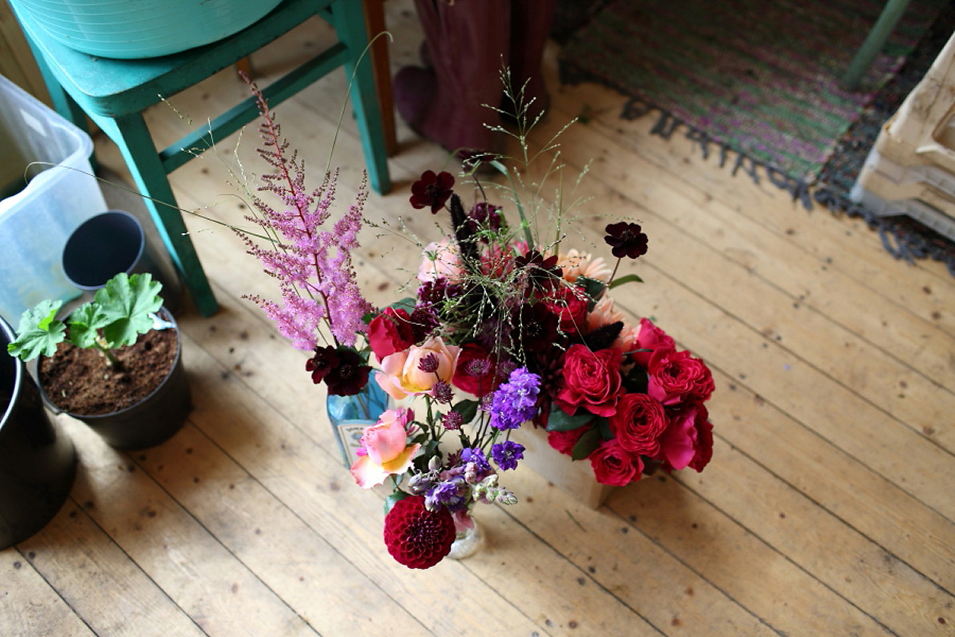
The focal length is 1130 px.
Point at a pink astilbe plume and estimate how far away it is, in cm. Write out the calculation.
Location: (306, 248)
Edges: (253, 84), (337, 344)
Size in the image = √((337 − 253)² + (344 − 84)²) = 273 px
True size ≈ 24.2 cm
Depth = focal length × true size ÷ size in the image = 1130 × 24.2 ÷ 273 = 100.2 cm
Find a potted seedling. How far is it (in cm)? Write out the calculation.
Location: (111, 361)
Edges: (41, 302), (182, 422)
Size in the image = √((182 − 41)² + (422 − 302)²) = 185 px
True size ≈ 20.8 cm
Depth = focal length × true size ÷ size in the image = 1130 × 20.8 ÷ 185 = 127.0 cm
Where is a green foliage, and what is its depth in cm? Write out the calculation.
Location: (91, 318)
Edges: (6, 346), (159, 297)
Size in the image = √((159 − 6)² + (346 − 297)²) = 161 px
True size ≈ 16.7 cm
Depth = focal length × true size ÷ size in the image = 1130 × 16.7 ÷ 161 = 117.2 cm
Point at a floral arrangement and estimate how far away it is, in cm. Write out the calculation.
Location: (476, 351)
Edges: (243, 233), (705, 463)
Size in the image = √((705 − 243)² + (463 − 233)²) = 516 px
True size ≈ 48.6 cm
Depth = focal length × true size ÷ size in the image = 1130 × 48.6 ÷ 516 = 106.4 cm
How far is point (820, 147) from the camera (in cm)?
159.6
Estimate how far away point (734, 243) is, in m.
1.504
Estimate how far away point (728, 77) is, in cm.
167.3
